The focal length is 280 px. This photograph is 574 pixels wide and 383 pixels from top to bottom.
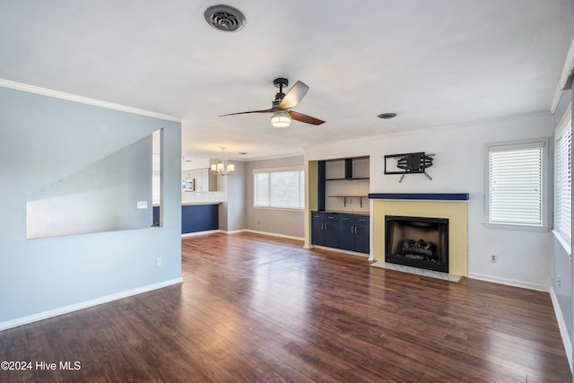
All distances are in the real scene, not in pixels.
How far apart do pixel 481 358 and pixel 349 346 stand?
1.10 m

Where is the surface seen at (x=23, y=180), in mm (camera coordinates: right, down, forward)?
(-2792, -114, 2934)

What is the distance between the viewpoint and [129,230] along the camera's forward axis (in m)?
3.72

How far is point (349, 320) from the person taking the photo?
9.93ft

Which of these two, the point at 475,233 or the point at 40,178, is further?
the point at 475,233

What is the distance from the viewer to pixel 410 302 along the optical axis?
351 cm

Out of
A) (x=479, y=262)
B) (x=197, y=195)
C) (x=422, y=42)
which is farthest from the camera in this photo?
(x=197, y=195)

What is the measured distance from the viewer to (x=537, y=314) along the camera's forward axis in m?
3.18

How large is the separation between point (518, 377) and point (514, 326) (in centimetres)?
99

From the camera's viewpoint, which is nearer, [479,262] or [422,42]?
[422,42]

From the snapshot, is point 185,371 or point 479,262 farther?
point 479,262

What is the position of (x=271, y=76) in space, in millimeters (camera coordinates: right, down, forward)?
(-148, -1086, 2617)

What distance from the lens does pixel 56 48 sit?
2133 mm

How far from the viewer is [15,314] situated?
9.44 feet

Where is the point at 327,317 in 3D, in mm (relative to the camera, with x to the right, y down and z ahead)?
(458, 1410, 3107)

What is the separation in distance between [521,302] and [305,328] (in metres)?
2.86

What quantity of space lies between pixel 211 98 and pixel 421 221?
4.09 metres

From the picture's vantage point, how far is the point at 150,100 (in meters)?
3.31

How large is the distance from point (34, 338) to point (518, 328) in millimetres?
4818

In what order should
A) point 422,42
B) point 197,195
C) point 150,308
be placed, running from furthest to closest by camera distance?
point 197,195, point 150,308, point 422,42

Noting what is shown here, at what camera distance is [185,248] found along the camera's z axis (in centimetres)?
675

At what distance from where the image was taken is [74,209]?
3814mm

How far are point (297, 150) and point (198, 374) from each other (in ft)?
19.4
